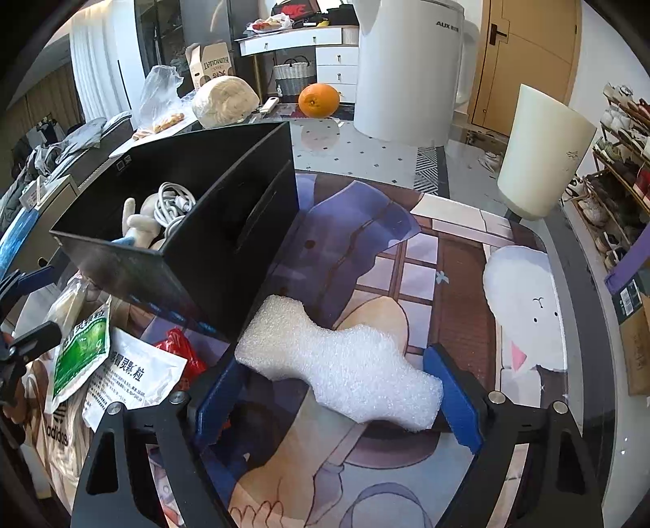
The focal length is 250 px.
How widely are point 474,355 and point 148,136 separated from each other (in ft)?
4.21

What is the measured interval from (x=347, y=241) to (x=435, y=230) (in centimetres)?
6.9

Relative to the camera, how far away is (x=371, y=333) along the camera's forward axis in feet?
0.34

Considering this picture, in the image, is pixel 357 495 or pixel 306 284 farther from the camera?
pixel 306 284

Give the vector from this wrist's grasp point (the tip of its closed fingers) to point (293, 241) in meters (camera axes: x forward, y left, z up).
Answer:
(0.040, 0.031, 0.064)

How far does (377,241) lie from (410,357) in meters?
0.08

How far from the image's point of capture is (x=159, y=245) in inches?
6.32

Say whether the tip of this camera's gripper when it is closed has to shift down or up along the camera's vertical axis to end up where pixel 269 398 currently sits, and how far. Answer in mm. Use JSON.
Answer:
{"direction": "down", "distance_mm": 20}

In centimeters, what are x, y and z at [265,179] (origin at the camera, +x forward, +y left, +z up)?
(12.3, 3.8, 5.5)

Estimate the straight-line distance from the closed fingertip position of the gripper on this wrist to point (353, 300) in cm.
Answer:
3.0

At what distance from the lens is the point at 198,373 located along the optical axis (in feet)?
0.32

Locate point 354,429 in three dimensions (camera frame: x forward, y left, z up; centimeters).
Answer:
(10.0, -0.8, -6.8)

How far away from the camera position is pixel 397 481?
0.08 meters

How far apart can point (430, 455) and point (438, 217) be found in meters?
0.17

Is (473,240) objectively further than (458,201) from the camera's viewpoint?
No

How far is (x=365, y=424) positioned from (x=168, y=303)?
11.0cm

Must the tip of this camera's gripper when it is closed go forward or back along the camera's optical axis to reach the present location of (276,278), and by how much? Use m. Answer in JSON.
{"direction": "forward", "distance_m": 0.022}

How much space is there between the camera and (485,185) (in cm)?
22.8

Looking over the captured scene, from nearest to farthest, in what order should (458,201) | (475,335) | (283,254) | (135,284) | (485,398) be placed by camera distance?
(485,398) → (135,284) → (475,335) → (283,254) → (458,201)

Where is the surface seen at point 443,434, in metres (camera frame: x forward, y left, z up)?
(0.096, -0.052, -0.074)

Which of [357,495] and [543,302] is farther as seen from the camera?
[543,302]

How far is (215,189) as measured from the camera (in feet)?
0.28

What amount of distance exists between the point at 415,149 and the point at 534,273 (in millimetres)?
207

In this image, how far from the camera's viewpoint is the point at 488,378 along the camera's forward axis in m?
0.11

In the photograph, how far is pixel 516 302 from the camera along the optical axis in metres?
0.14

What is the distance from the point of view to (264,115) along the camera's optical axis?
14.40 inches

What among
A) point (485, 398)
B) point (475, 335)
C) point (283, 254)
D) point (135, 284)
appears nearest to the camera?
point (485, 398)
